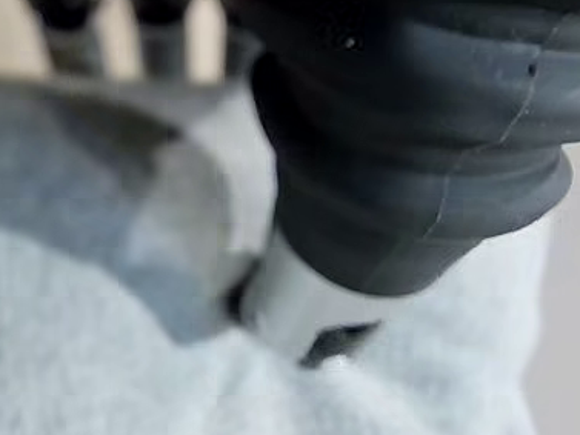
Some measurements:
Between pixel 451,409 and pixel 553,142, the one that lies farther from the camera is pixel 451,409.
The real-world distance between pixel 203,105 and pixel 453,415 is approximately 88 mm.
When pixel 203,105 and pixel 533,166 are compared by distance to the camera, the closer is pixel 533,166.
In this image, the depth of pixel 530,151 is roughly 69 mm.
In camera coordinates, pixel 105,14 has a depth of 125 mm.
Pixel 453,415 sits 115 mm from the camera.
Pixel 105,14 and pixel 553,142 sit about 111 mm from each other.
